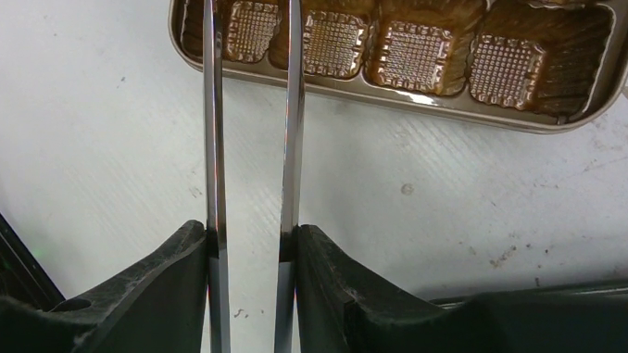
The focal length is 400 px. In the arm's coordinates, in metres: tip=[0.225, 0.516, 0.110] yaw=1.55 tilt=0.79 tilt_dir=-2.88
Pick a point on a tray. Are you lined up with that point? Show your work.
Tray: at (489, 54)
Going straight down, the gripper lands at: (297, 195)
Error right in the picture ≈ 0.095 m
Error up in the picture ≈ 0.075 m
Picture right, in the arm's axes = (cos(yaw), sin(yaw)) = (cos(1.55), sin(1.55)) = (0.021, 1.000)
Picture up, in the arm's axes = (-sin(yaw), cos(yaw)) = (-1.000, 0.021)
Move = error right * picture right + error up * picture up = 0.095 * (0.021, 1.000) + 0.075 * (-1.000, 0.021) = (-0.073, 0.097) m
Goal = tip + move = (0.225, 0.516) + (-0.073, 0.097) = (0.152, 0.613) m
Distance to move = sqrt((-0.073)^2 + 0.097^2) = 0.121 m
Lined up (within 0.02 m)? 0.121 >= 0.02, so no
